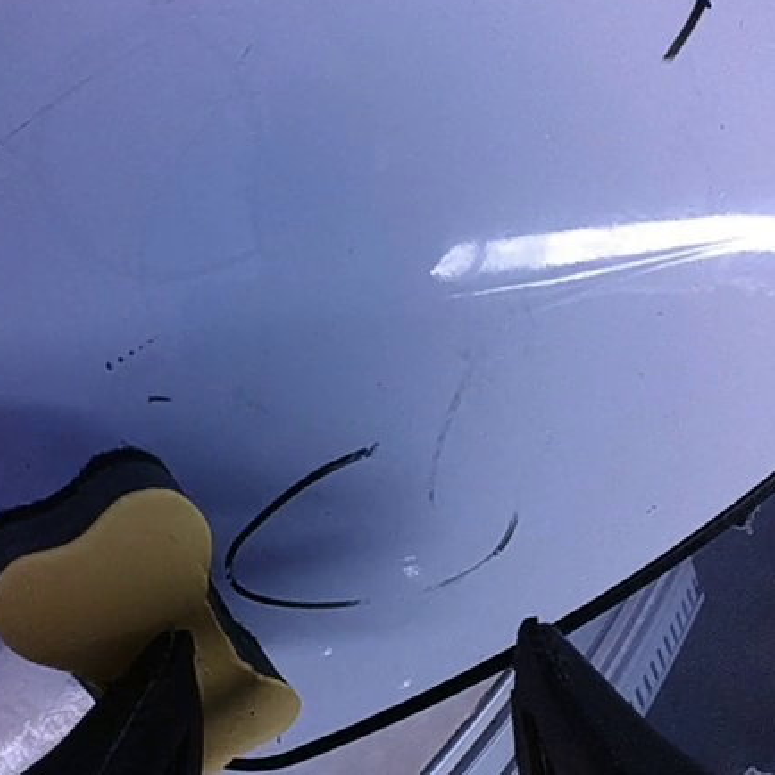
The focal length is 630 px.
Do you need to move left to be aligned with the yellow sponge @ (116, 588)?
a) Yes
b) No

a) Yes

